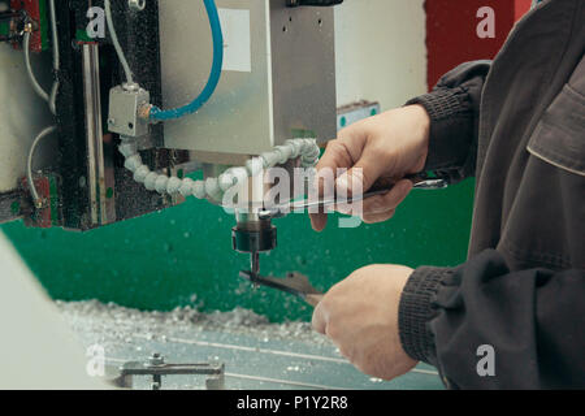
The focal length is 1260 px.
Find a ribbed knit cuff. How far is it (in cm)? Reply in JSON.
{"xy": [420, 312], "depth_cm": 110.9}
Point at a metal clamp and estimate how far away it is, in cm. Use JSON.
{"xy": [169, 369], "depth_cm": 151.1}
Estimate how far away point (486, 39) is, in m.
1.673
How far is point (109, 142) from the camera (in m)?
1.246
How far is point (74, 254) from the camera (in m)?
2.216
